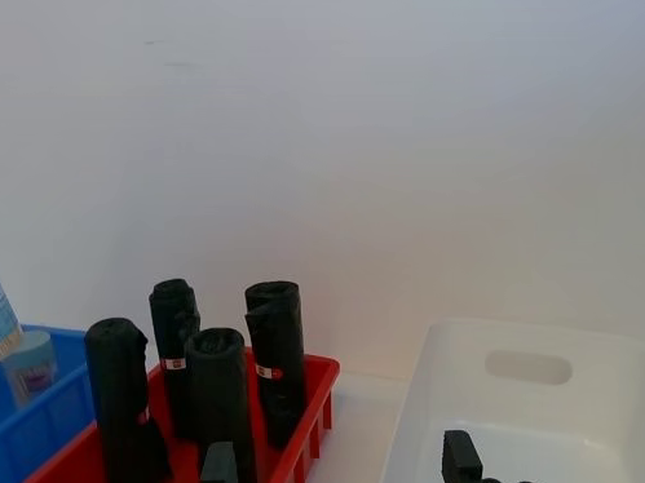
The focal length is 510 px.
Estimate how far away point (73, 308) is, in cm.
71.5
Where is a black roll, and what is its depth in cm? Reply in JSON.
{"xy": [136, 457], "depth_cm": 39.5}
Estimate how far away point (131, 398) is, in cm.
37.6
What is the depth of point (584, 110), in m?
0.454
